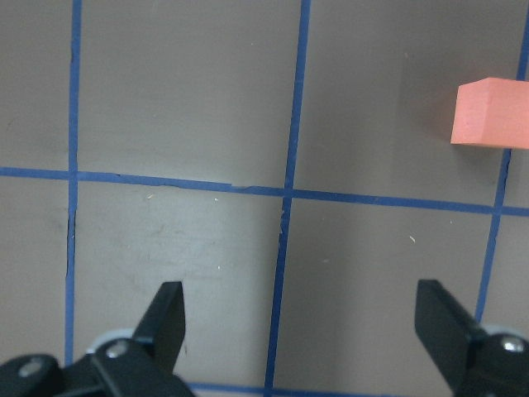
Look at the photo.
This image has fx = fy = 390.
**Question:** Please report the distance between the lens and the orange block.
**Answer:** About 14.5 in.

